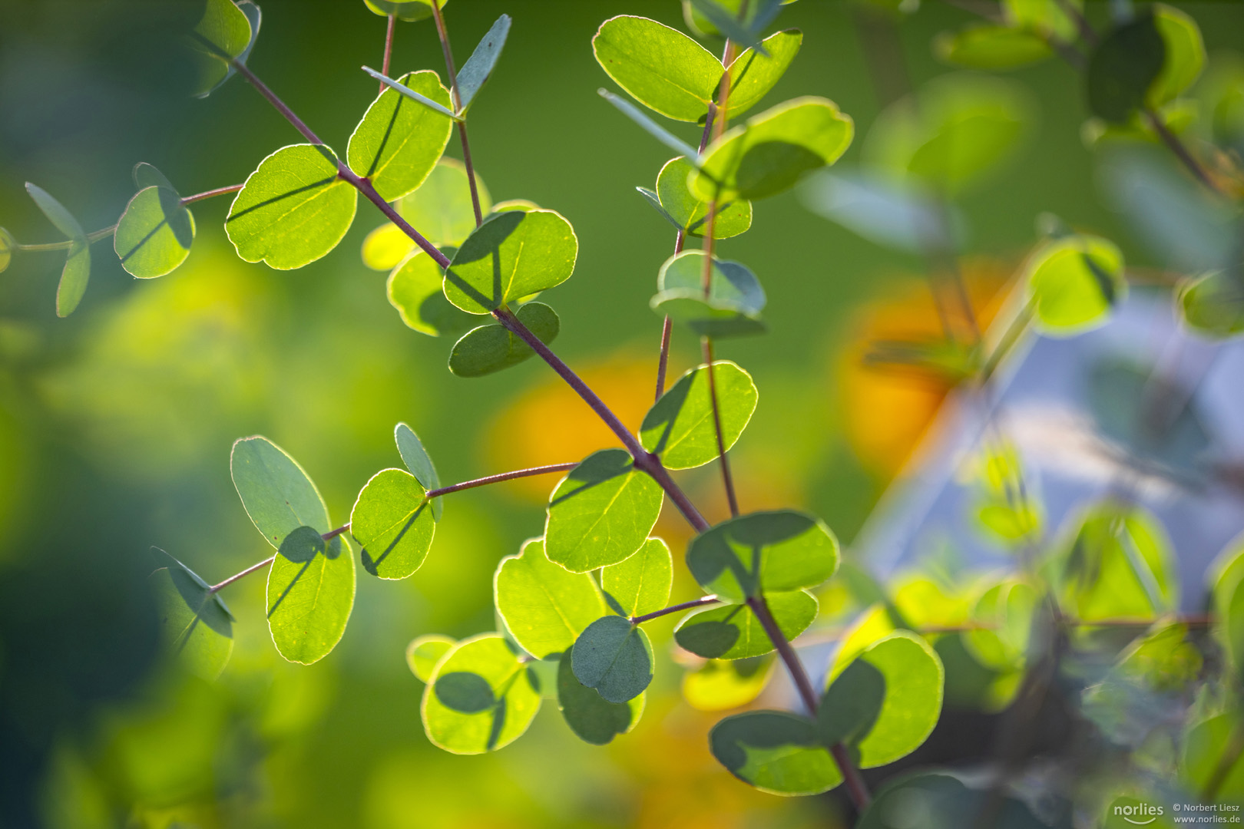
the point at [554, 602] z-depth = 0.20 metres
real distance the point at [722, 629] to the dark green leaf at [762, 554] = 0.02 metres
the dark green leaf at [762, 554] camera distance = 0.16 metres
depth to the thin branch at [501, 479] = 0.17 metres
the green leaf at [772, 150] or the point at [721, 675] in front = the green leaf at [772, 150]
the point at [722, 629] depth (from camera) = 0.18 metres
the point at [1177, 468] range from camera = 0.22 metres
